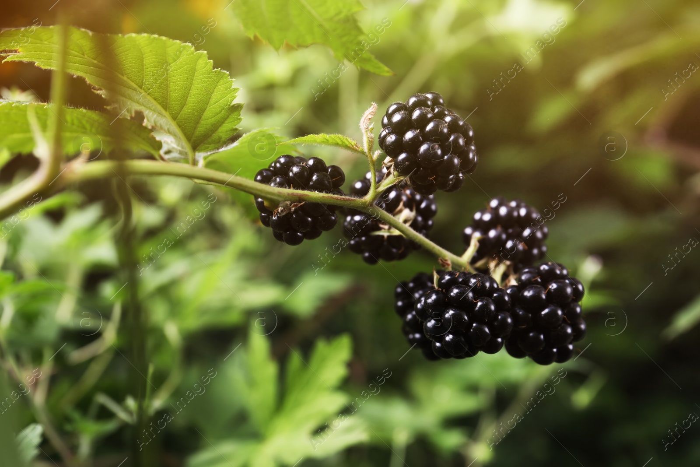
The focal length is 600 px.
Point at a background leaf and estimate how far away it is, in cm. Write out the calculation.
Location: (327, 141)
Opposite edges: (280, 143), (359, 145)
Size in the image = √((359 − 280)² + (145 − 143)²) = 79 px
Physical size ≈ 1.9 cm
Distance = focal length × physical size / size in the image = 600 × 1.9 / 79 = 14.4 cm
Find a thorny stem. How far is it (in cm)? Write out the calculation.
Location: (252, 187)
Opposite edges: (0, 208), (465, 258)
Size in the image = √((465 − 0)² + (258 − 208)²) = 468 px
Physical size ≈ 10.2 cm
Distance = focal length × physical size / size in the image = 600 × 10.2 / 468 = 13.1 cm
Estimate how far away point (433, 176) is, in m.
0.14
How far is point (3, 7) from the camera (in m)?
0.14
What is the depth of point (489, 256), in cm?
17.3
